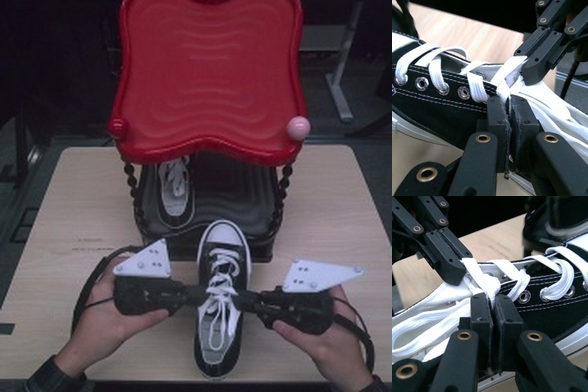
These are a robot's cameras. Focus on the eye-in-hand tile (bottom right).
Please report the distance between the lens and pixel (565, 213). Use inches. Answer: 9.1 inches.
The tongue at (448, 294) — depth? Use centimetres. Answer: Estimated at 12.2 centimetres.
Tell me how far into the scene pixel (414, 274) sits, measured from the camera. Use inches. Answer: Estimated at 16.8 inches.
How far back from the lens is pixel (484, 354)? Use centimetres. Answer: Looks like 7.6 centimetres.
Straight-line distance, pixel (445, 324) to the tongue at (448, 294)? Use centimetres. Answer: That's roughly 2.5 centimetres.
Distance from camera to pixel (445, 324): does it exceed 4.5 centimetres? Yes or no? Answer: yes
